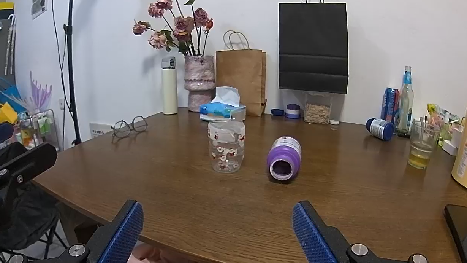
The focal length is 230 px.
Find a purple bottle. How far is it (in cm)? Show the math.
Location: (283, 161)
Edge pixels: (266, 158), (300, 158)
Span in the image = 300 - 266 = 34 px
Real span ≈ 6.2 cm
Distance = focal length * real span / span in the image = 230 * 6.2 / 34 = 41.9 cm
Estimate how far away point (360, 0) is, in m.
0.68
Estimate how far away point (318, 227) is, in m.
0.09
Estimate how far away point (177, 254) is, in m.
0.26
